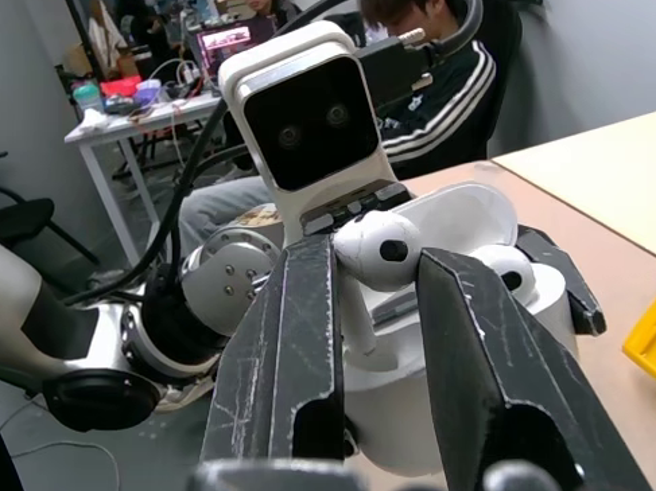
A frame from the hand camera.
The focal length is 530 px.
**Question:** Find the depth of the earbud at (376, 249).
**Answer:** About 0.10 m.

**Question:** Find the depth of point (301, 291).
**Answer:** About 0.07 m.

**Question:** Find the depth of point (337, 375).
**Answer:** About 0.06 m.

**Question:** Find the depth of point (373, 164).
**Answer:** About 0.19 m.

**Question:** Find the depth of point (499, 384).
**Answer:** About 0.06 m.

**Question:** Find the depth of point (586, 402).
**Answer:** About 0.06 m.

